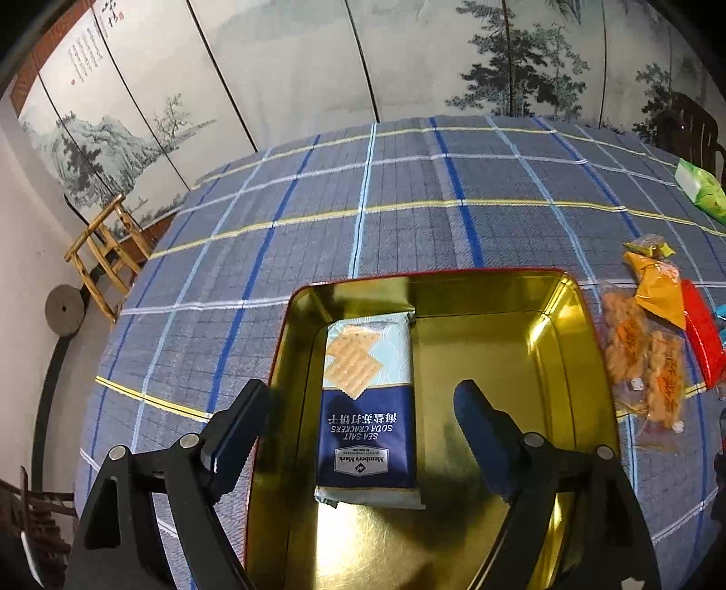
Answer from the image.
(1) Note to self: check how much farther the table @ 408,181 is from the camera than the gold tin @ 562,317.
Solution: 0.148 metres
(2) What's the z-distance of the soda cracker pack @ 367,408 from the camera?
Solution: 0.150 metres
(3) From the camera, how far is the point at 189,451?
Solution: 0.061 metres
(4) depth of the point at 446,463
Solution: 0.137 metres
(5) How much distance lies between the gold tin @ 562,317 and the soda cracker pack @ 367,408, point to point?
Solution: 0.133 metres
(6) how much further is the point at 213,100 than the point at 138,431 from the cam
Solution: 0.546 metres
